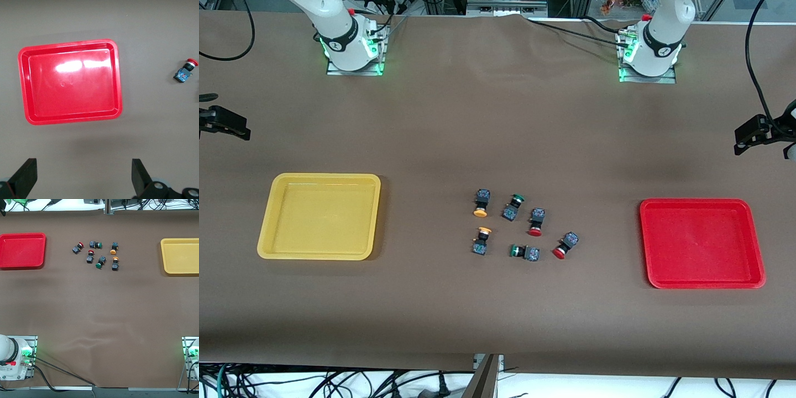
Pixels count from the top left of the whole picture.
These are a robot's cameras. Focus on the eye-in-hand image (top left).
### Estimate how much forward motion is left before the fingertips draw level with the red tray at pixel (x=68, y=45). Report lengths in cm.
36.9 centimeters in the pointing direction.

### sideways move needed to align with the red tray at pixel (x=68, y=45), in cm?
7.3 centimeters left.

